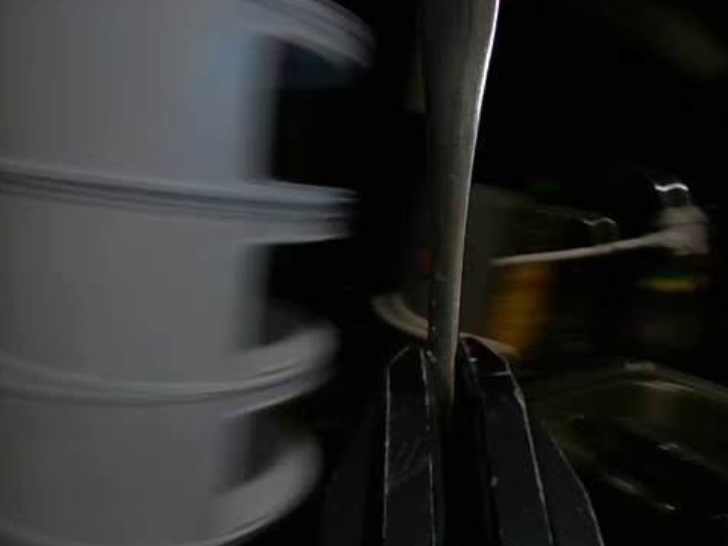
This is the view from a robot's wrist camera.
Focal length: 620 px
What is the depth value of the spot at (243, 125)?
approx. 307 millimetres
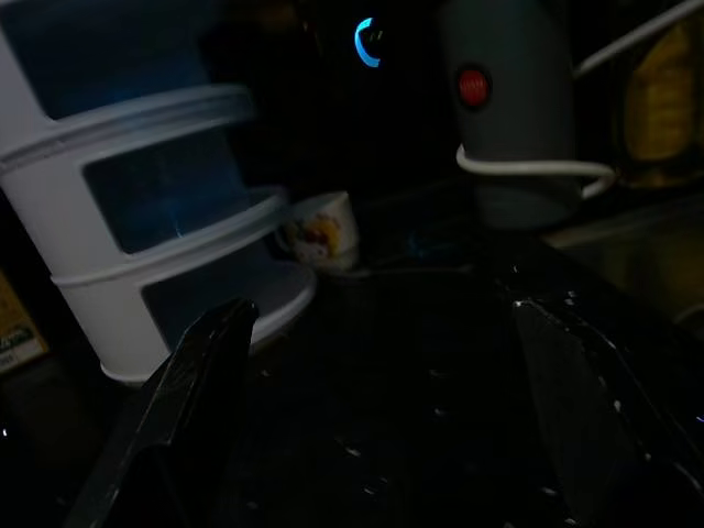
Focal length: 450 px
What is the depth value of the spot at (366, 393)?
approx. 293 millimetres
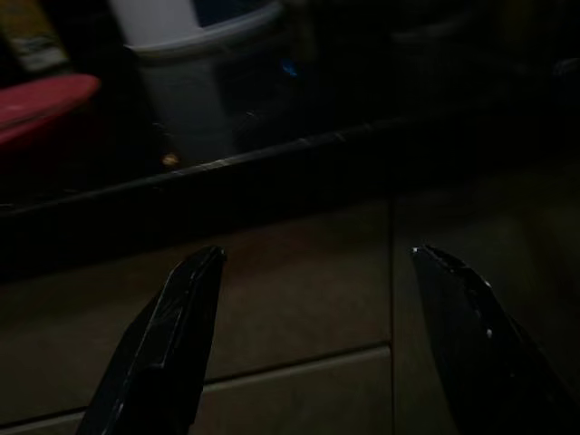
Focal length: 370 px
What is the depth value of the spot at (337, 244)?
approx. 241 millimetres
